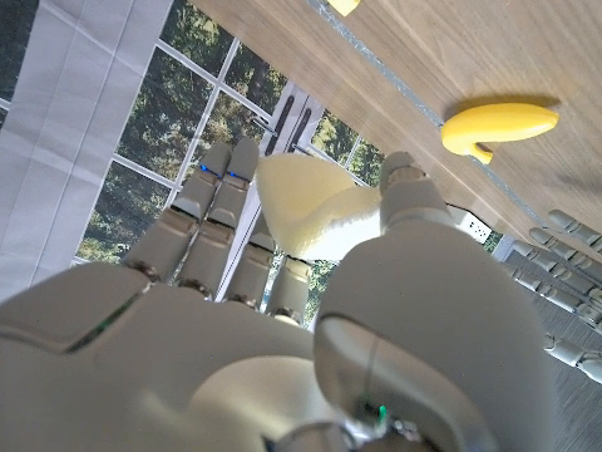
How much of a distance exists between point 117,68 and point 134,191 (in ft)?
0.630

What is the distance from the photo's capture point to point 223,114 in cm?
53.7

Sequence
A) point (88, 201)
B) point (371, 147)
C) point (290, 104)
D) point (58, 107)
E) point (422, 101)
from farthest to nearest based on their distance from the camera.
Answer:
1. point (371, 147)
2. point (290, 104)
3. point (88, 201)
4. point (58, 107)
5. point (422, 101)

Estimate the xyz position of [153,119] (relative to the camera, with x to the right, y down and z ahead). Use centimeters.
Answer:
(-26.9, -17.8, 49.2)

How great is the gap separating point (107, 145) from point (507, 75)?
0.567 meters

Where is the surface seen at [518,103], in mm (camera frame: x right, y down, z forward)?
(214, -112, 300)

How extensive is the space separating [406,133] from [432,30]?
0.264m

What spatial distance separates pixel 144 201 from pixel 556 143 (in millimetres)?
612

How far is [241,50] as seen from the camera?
0.523 m

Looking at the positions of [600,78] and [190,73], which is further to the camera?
[190,73]

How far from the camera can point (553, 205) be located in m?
0.490

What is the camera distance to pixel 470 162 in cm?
49.5

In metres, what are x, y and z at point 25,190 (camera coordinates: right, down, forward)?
(-0.472, -0.057, 0.441)

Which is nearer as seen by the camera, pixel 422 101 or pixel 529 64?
pixel 529 64

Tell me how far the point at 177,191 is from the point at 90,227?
17.0 centimetres

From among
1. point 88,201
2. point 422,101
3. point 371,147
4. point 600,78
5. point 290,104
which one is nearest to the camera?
point 600,78

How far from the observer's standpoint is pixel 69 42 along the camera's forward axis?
16.44 inches

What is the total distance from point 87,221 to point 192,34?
1.203ft

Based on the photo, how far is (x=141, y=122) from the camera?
0.485m

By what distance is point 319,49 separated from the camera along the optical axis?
399 millimetres

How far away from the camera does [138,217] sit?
521 mm

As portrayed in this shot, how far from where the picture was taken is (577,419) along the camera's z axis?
147.2cm

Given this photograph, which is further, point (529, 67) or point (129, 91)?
point (129, 91)
